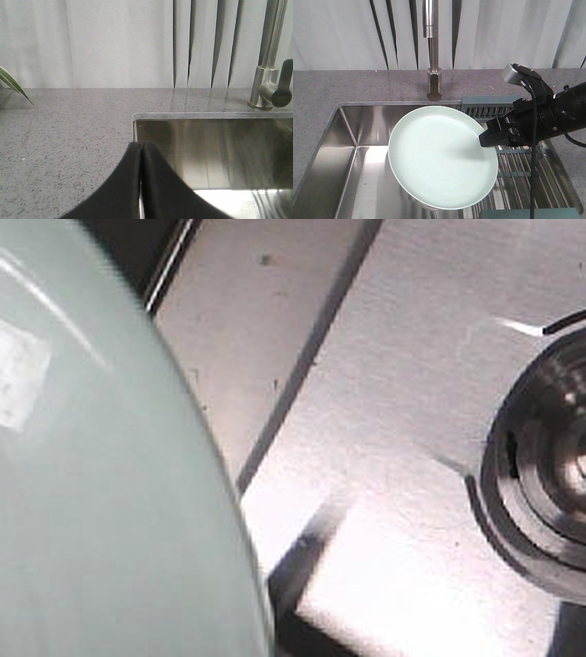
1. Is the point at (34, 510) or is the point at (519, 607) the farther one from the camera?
the point at (519, 607)
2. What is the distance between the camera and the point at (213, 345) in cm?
56.9 centimetres
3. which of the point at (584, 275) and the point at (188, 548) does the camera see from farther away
the point at (584, 275)
